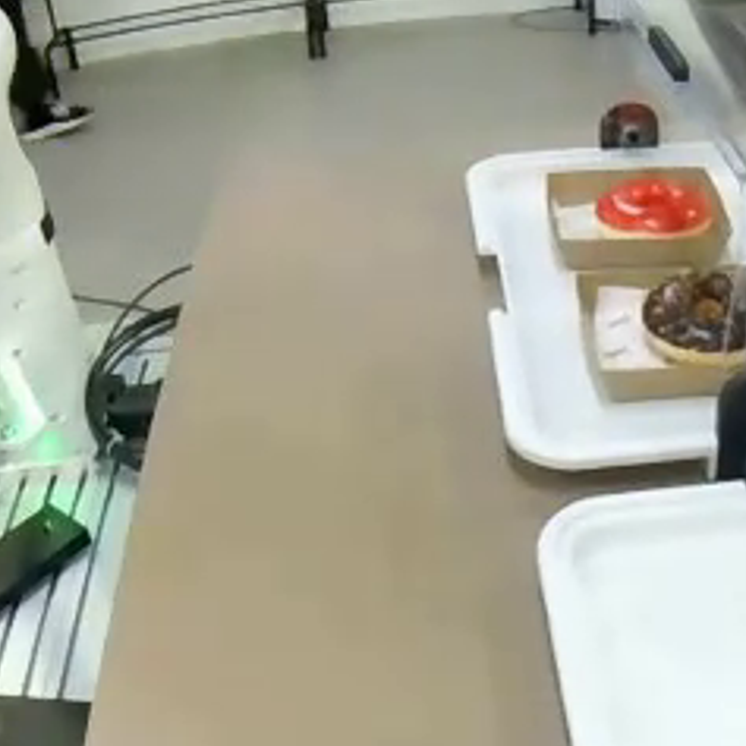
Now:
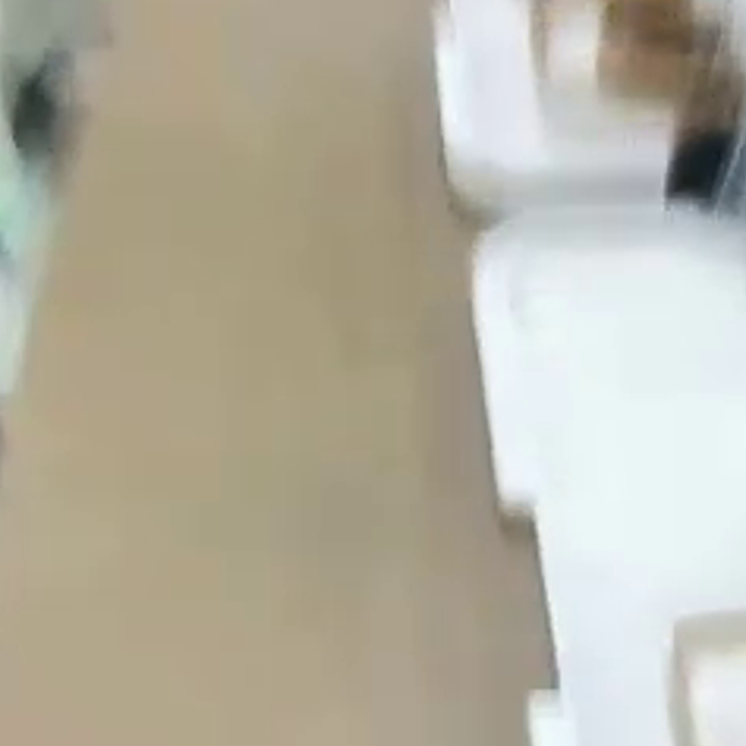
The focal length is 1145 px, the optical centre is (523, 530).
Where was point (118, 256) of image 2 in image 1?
[194, 551]
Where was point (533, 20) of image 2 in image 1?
[578, 305]
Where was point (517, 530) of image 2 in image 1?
out of view
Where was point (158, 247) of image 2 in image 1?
[233, 541]
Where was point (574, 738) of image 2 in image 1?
out of view
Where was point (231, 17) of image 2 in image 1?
[292, 321]
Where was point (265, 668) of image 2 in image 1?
out of view
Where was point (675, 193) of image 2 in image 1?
[725, 457]
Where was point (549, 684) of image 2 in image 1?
out of view
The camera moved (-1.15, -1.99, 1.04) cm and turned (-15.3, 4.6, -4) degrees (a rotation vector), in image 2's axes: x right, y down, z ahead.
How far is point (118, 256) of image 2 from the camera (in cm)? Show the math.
Same point in image 1: (194, 551)
Lens distortion: too large to triangulate
Depth ≈ 61.8 cm
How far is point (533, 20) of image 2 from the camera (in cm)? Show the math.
Same point in image 1: (578, 305)
Lens distortion: too large to triangulate
Depth ≈ 73.9 cm
